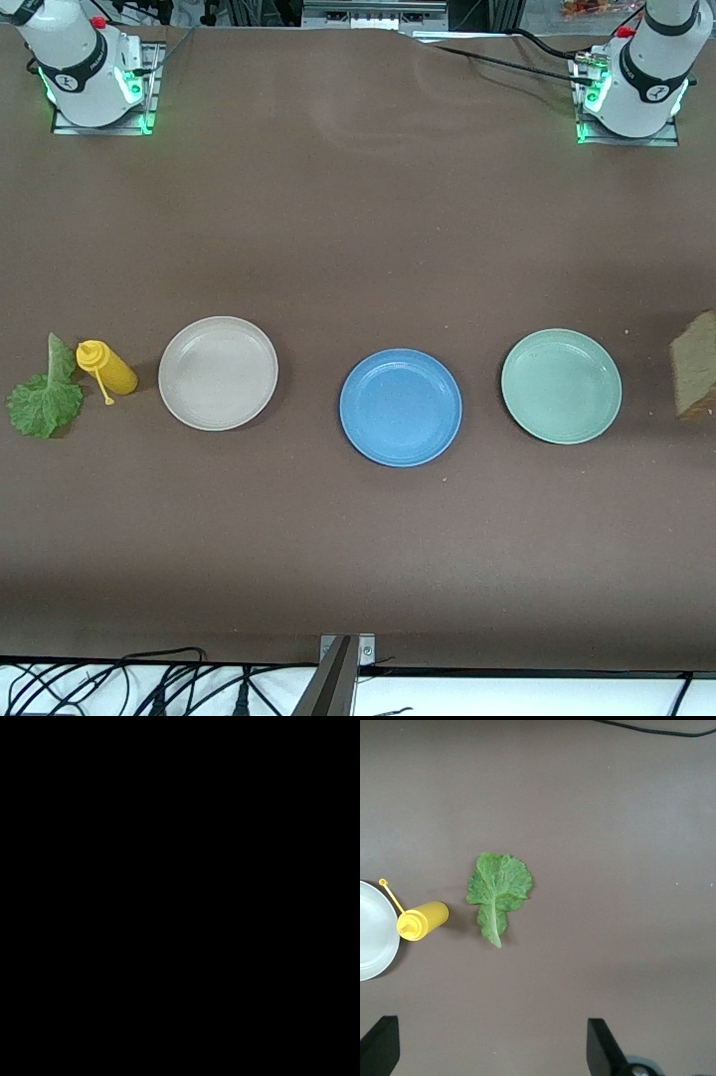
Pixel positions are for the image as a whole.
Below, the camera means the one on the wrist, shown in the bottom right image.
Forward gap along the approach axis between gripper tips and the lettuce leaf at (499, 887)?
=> 0.435 metres
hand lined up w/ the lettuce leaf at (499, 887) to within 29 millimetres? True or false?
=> false
